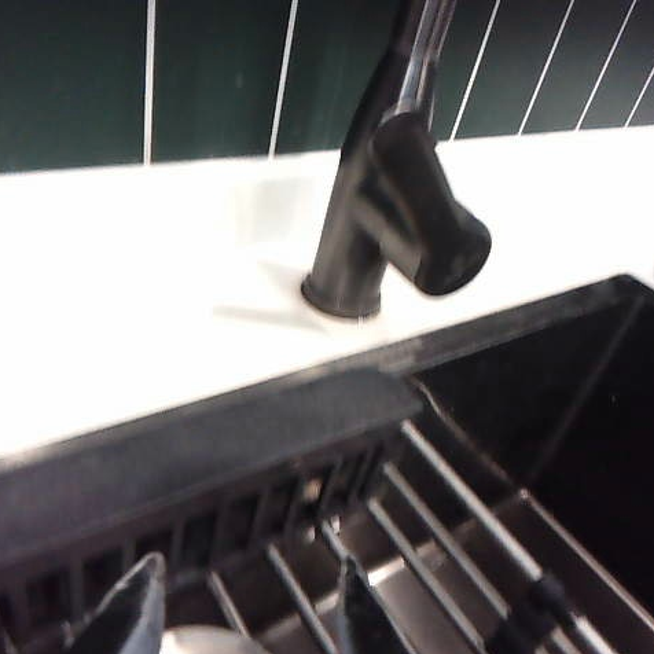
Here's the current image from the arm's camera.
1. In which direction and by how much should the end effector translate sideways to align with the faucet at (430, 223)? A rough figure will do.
0.06 meters right
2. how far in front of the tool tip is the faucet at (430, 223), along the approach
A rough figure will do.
around 0.18 meters
